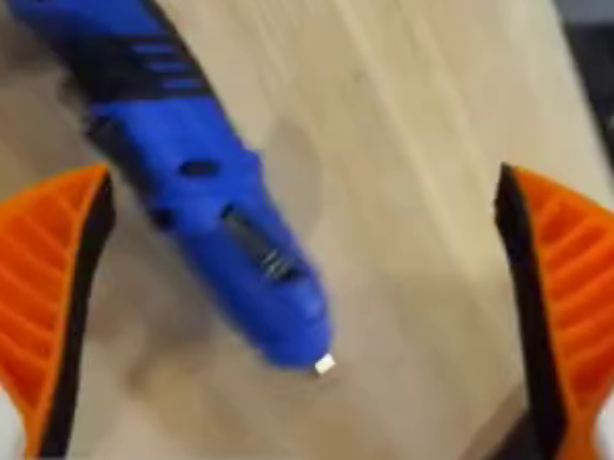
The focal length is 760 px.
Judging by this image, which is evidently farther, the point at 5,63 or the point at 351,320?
the point at 351,320

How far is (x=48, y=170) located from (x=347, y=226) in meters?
0.15

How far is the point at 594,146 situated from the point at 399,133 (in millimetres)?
158

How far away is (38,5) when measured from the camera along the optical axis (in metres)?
0.26

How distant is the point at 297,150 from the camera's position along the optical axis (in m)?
0.36

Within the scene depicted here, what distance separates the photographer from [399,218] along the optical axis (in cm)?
40.4

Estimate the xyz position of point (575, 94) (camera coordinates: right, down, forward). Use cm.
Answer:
(16.3, -8.3, 45.7)

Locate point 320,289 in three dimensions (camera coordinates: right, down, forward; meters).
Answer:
(0.006, 0.026, 0.341)

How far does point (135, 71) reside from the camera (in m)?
0.27

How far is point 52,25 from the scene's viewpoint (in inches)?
10.22

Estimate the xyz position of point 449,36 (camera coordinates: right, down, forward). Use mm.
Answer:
(75, -102, 394)

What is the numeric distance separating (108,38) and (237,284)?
0.11 metres

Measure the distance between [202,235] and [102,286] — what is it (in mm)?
57

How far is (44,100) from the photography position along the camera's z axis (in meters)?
0.29

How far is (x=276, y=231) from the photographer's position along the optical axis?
1.052 feet

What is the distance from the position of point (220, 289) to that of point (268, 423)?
103 mm

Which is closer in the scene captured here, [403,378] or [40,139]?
[40,139]

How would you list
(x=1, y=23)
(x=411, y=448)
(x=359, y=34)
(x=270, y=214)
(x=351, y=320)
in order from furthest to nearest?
(x=411, y=448), (x=351, y=320), (x=359, y=34), (x=270, y=214), (x=1, y=23)

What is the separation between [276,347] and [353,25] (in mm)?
156

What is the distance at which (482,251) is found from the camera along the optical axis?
0.44 metres

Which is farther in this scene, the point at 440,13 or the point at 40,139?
the point at 440,13

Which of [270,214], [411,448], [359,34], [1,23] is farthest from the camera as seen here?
[411,448]

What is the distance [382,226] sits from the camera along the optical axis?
1.310ft
